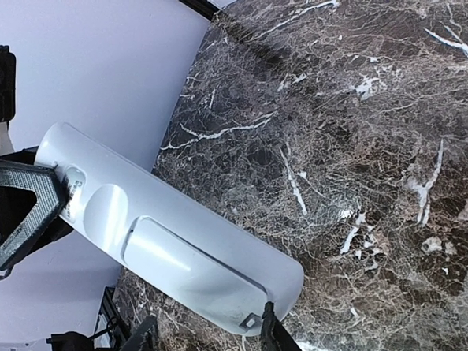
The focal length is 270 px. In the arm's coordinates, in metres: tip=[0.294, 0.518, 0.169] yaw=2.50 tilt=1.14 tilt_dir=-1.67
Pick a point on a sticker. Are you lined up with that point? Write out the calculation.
Sticker: at (75, 179)
Going straight down, the gripper lands at: (230, 325)
Error right in the image ≈ -0.029 m
Error up in the image ≈ 0.058 m
Image right, in the arm's axes = (cos(yaw), sin(yaw)) = (cos(2.50), sin(2.50)) = (-0.801, 0.598)
Image up, in the arm's axes = (-sin(yaw), cos(yaw)) = (-0.598, -0.801)
Move = error right · image right + error up · image up = -0.029 · (-0.801, 0.598) + 0.058 · (-0.598, -0.801) = (-0.011, -0.064) m
Target = tip + move = (0.294, 0.518) + (-0.011, -0.064) = (0.283, 0.454) m
Length of the move = √((-0.011)² + (-0.064)²) = 0.065 m
Lined up (within 0.02 m)? 0.065 ≥ 0.02, so no
